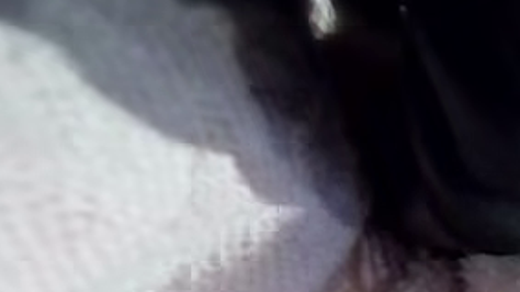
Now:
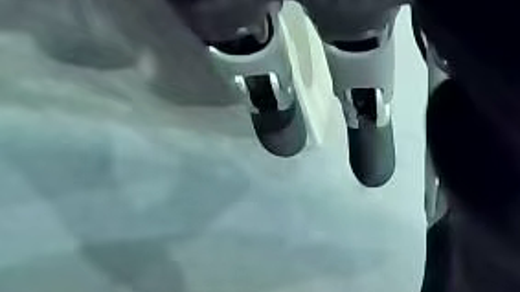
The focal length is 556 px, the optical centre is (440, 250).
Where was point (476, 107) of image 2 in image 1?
on the gripper
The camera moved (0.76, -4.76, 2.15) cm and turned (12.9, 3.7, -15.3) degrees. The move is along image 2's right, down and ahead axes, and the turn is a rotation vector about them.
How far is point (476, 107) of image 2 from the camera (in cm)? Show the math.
Same point in image 1: it moves with the camera, so can't triangulate
Estimated depth ≈ 6.8 cm
